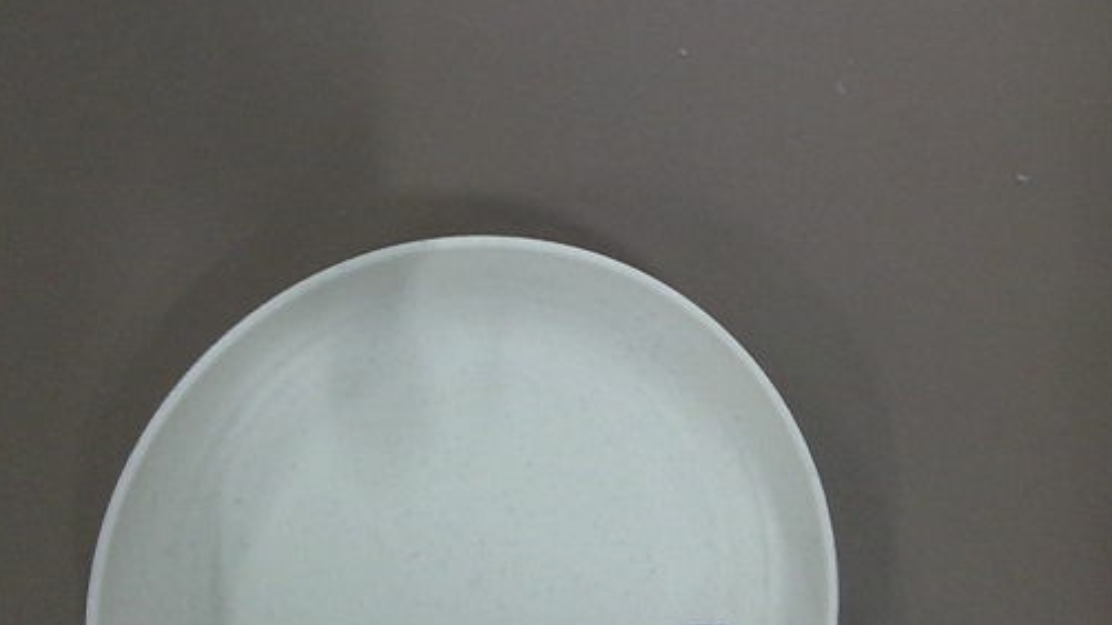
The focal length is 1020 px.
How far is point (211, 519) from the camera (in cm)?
27.6
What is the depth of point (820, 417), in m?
0.317
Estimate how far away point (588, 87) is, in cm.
31.2
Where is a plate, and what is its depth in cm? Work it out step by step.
Location: (470, 466)
Edges: (120, 478), (816, 478)
Size in the image = 816 - 120 = 696 px
True size: about 18.4 cm
Depth = focal length * true size / size in the image = 1020 * 18.4 / 696 = 27.0 cm
